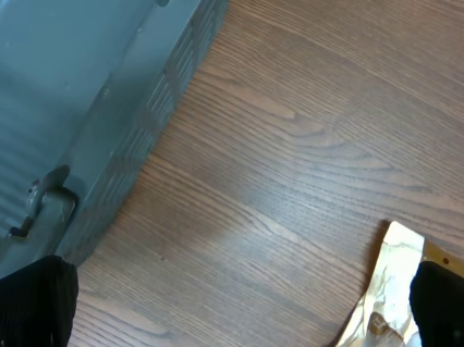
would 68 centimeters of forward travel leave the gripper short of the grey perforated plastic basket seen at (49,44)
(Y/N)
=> N.
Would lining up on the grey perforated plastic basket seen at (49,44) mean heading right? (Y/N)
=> N.
